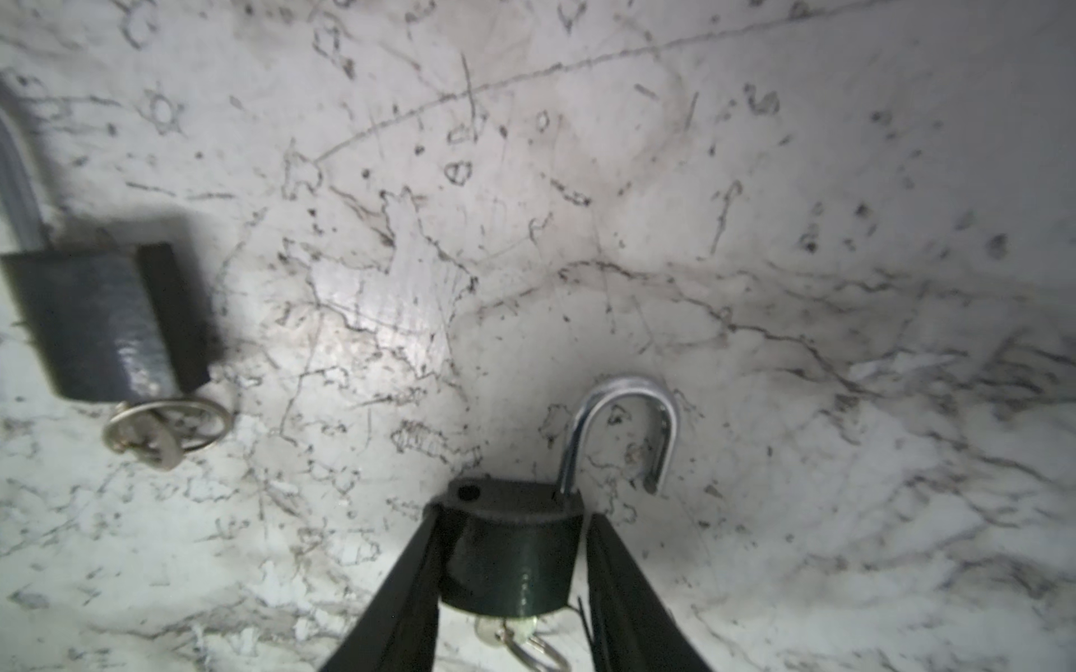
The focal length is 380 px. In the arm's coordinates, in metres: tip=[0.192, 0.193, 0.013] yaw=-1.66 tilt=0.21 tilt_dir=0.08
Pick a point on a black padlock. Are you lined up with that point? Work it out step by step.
Black padlock: pixel (511, 559)
Where the gripper would land: (518, 536)
Error right in the picture ≈ -0.001 m
Error up in the picture ≈ 0.006 m, after correcting for the viewing angle (in raw pixels, the point is below the landing spot)
Picture right, in the arm's axes = (cos(yaw), sin(yaw)) = (cos(-1.66), sin(-1.66)) = (-0.089, -0.996)
Picture up, in the arm's axes = (-sin(yaw), cos(yaw)) = (0.996, -0.089)
Move = error right × picture right + error up × picture up = -0.001 × (-0.089, -0.996) + 0.006 × (0.996, -0.089) = (0.006, 0.000) m
Goal = tip + move = (0.192, 0.193) + (0.006, 0.000) = (0.198, 0.193) m
Length of the move = √(0.006² + 0.000²) = 0.006 m
Lined up (within 0.02 m)? 0.006 < 0.02, so yes
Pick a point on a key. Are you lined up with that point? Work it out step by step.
Key: pixel (157, 433)
Where the gripper would land: (518, 536)
Error right in the picture ≈ -0.078 m
Error up in the picture ≈ 0.030 m
Picture right, in the arm's axes = (cos(yaw), sin(yaw)) = (cos(-1.66), sin(-1.66)) = (-0.089, -0.996)
Picture up, in the arm's axes = (-sin(yaw), cos(yaw)) = (0.996, -0.089)
Move = error right × picture right + error up × picture up = -0.078 × (-0.089, -0.996) + 0.030 × (0.996, -0.089) = (0.037, 0.075) m
Goal = tip + move = (0.192, 0.193) + (0.037, 0.075) = (0.229, 0.268) m
Length of the move = √(0.037² + 0.075²) = 0.084 m
Lined up (within 0.02 m)? 0.084 ≥ 0.02, so no
